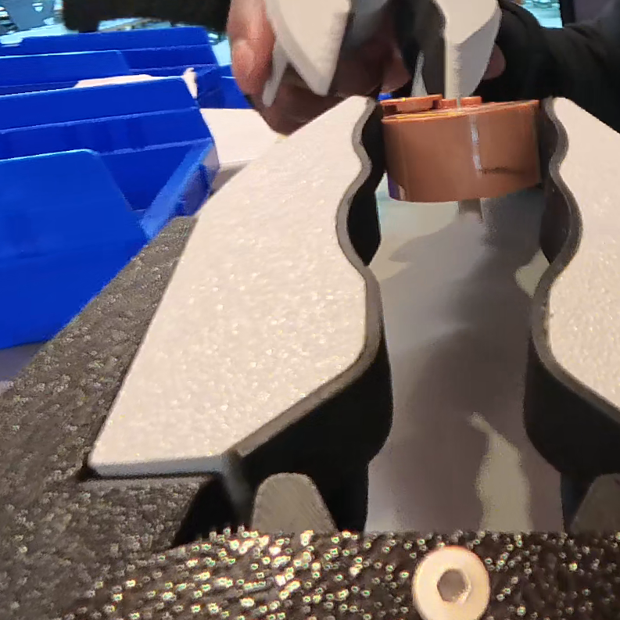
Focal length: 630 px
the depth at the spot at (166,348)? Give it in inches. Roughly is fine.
That's 3 inches.

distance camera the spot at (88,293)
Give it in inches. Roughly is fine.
The camera is 14 inches from the spot at (88,293).

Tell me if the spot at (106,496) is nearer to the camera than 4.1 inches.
Yes

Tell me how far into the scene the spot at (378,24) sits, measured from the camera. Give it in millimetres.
Its depth is about 225 millimetres.

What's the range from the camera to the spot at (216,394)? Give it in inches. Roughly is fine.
The spot at (216,394) sits about 3 inches away.

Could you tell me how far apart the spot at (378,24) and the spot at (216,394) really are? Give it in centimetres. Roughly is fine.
19 centimetres or so.

